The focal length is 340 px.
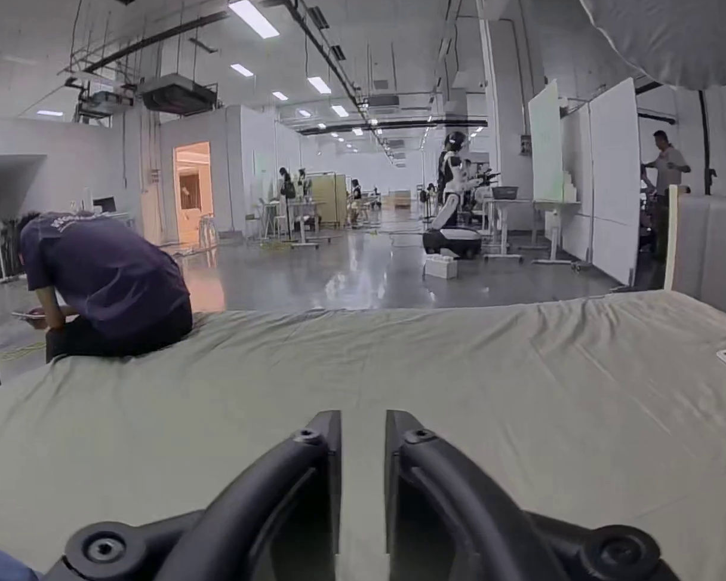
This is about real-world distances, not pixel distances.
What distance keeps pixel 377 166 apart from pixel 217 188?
349.5cm

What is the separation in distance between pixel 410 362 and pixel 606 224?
308.2cm

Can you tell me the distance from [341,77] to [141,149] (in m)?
4.725

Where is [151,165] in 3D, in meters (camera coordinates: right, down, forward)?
(-4.771, -2.751, 6.353)

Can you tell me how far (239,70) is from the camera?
20.819 feet

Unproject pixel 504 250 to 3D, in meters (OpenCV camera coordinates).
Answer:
(1.753, -0.479, 3.968)

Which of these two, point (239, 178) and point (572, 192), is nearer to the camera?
point (572, 192)

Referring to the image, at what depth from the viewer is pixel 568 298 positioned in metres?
2.396

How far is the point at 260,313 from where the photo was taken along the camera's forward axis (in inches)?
40.67

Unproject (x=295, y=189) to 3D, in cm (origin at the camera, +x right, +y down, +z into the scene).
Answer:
(-129.2, -190.9, 618.3)

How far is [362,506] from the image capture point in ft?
1.139

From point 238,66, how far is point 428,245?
6.180 meters

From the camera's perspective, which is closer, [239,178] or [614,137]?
[614,137]

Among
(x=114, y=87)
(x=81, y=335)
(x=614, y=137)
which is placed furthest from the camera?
(x=114, y=87)

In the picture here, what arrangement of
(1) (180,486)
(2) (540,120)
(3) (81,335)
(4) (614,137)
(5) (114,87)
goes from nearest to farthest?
(1) (180,486) < (3) (81,335) < (4) (614,137) < (2) (540,120) < (5) (114,87)

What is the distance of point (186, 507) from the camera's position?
328mm

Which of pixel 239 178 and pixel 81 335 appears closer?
pixel 81 335

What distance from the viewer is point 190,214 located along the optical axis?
270.23 inches

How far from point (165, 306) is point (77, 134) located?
24.680 feet

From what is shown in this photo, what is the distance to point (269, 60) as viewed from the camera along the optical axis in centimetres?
628.1

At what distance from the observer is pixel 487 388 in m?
0.573

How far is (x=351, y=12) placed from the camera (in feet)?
17.692

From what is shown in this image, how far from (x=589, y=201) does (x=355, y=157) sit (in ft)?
17.084
